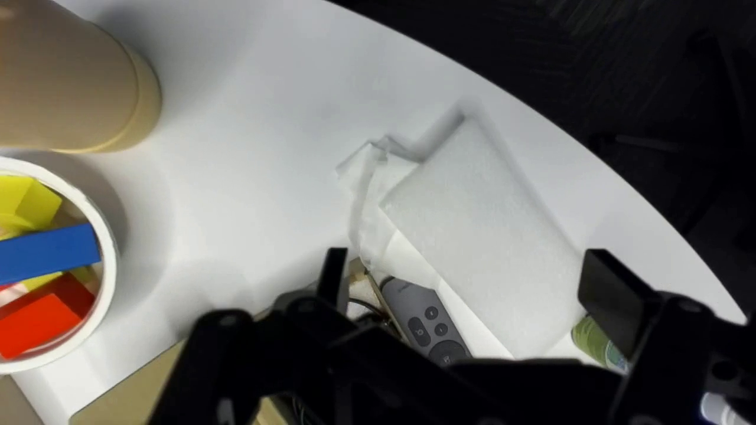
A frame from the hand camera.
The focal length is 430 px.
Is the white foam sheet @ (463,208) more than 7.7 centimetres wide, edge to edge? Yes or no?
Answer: yes
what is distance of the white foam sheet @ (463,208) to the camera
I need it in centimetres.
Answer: 39.7 centimetres
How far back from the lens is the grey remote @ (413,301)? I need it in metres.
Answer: 0.405 metres
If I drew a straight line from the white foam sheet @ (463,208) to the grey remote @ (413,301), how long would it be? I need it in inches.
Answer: 3.9 inches
